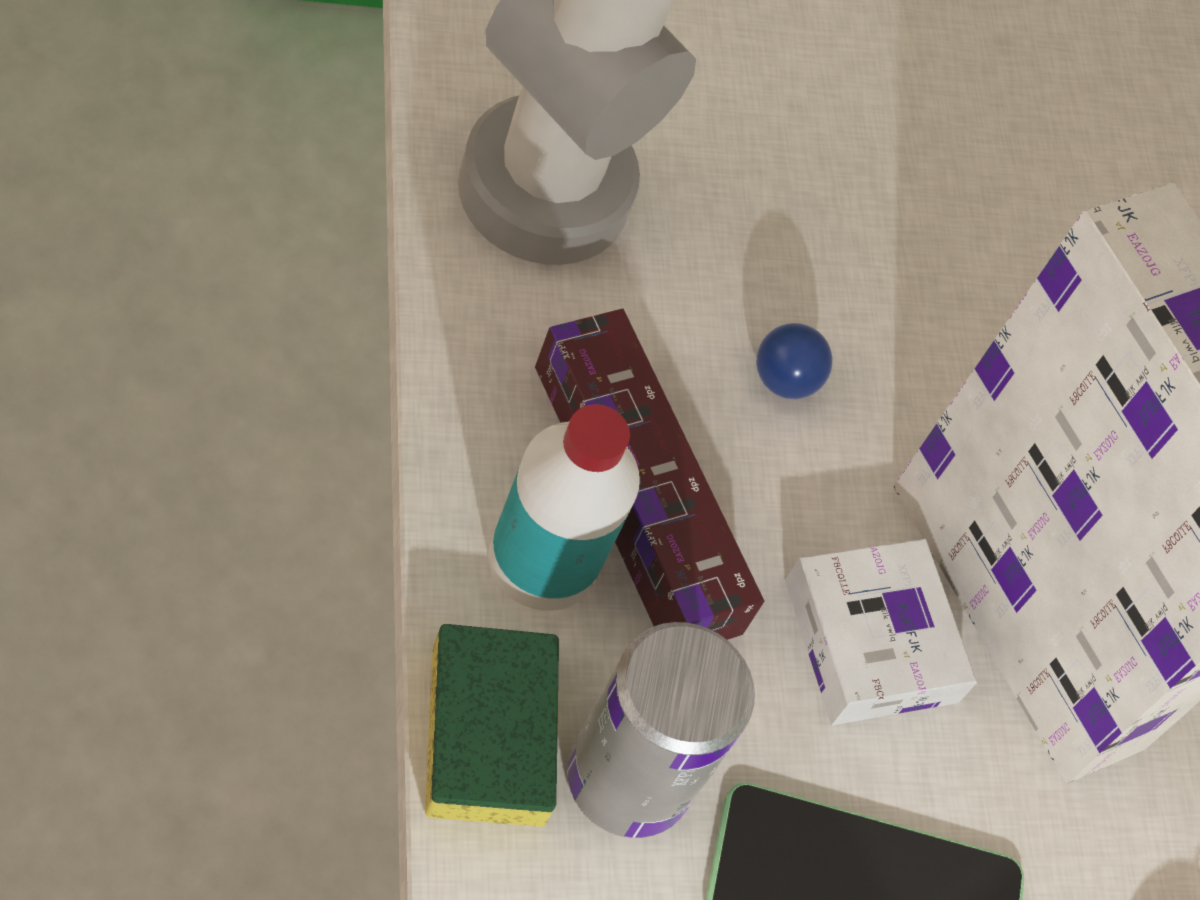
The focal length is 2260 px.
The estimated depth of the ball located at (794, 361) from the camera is 49 inches.
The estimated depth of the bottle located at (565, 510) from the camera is 43 inches.
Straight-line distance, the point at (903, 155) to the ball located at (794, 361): 8 inches.
